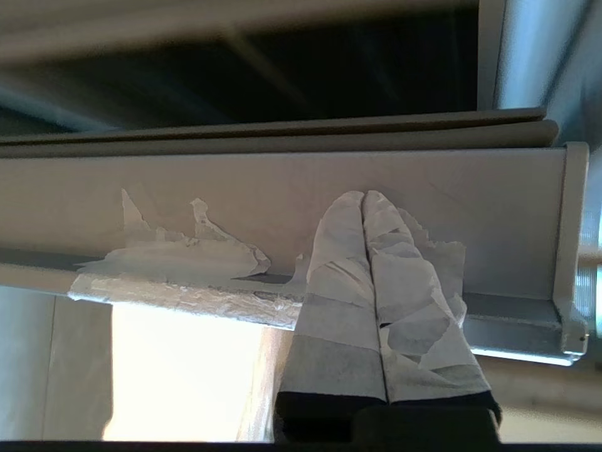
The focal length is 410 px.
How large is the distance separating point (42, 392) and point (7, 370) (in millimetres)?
131

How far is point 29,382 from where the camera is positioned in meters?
1.204

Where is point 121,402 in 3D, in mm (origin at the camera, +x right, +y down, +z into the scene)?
(-626, 617, 1460)

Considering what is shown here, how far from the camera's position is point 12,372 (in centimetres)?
116.4

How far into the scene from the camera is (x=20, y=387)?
3.878 feet

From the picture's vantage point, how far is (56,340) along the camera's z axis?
128.6 centimetres

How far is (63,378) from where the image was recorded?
1299 mm

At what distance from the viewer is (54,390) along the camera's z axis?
1.269 metres

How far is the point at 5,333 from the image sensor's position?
45.56 inches

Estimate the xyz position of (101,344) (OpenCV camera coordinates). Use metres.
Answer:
(-0.678, 0.403, 1.430)

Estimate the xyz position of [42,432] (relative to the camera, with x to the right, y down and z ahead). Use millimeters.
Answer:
(-732, 585, 1197)

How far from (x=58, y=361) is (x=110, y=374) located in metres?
0.213

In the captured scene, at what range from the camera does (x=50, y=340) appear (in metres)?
1.271

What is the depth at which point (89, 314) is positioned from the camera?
4.568ft
